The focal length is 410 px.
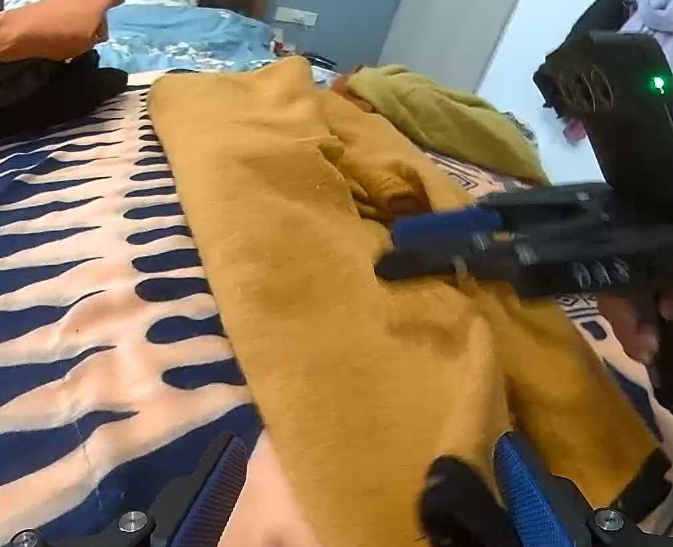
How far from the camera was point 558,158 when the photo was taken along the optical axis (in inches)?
60.82

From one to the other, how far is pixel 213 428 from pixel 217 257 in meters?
0.091

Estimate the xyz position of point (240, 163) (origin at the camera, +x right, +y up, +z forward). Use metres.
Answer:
(-0.060, 0.069, 0.246)

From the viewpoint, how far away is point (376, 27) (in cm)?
234.9

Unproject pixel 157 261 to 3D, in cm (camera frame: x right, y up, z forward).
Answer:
(-10.4, 0.9, 22.4)

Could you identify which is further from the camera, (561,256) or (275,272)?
(275,272)

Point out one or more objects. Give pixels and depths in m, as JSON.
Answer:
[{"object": "olive-green garment", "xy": [436, 113], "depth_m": 0.544}, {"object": "mustard cardigan", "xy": [314, 288], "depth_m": 0.208}]

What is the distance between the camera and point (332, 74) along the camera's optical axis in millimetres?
656

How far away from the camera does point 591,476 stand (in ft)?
0.536

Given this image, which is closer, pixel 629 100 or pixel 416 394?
pixel 629 100

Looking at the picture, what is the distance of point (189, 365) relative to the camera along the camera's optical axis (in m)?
0.176

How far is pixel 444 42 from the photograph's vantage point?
6.603 ft

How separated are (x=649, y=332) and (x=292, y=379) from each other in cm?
18.0

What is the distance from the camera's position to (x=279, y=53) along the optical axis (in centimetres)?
209.4

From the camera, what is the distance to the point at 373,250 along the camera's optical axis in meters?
0.249

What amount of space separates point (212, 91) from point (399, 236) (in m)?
0.226

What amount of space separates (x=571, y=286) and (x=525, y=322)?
107 mm

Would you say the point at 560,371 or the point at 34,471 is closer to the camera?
the point at 34,471
